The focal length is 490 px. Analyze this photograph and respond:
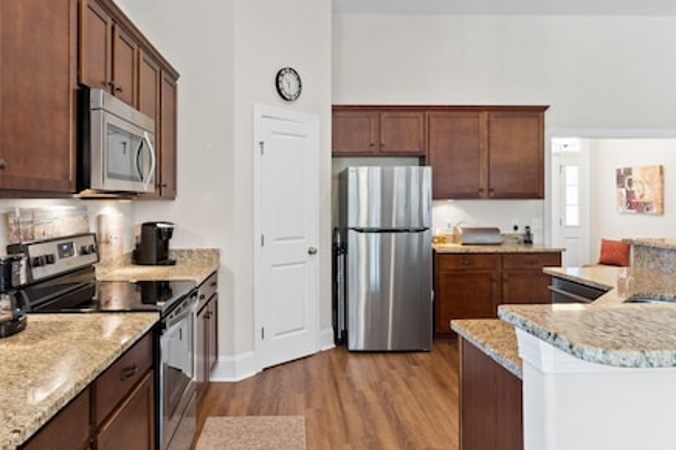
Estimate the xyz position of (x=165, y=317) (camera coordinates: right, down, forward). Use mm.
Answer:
(-744, 393, 2082)

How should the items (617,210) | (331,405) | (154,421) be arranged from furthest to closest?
(617,210)
(331,405)
(154,421)

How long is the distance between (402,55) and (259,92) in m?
2.07

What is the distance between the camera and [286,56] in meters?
4.09

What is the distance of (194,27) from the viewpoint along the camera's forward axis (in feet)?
12.4

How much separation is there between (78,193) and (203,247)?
5.85 feet

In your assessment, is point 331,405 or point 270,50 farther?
point 270,50

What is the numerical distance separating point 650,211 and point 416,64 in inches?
153

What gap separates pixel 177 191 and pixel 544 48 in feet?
13.9

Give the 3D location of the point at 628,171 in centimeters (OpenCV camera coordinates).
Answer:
(405, -77, 726)

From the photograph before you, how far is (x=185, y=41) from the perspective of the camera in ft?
12.4

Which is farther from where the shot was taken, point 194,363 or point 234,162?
point 234,162

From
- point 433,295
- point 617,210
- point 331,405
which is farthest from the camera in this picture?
point 617,210

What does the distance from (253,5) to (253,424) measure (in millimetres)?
3113

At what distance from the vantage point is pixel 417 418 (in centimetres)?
321

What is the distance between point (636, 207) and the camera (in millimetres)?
7047

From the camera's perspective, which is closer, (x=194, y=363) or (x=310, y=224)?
(x=194, y=363)

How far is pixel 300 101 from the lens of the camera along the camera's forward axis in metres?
4.21

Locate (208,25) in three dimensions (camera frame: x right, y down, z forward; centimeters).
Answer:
(-103, -158, 378)

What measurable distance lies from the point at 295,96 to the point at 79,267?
2.31m

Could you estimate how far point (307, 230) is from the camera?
14.1ft

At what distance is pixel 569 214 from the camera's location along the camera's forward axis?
7.74 metres

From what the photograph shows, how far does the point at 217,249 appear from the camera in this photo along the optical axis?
3810 mm
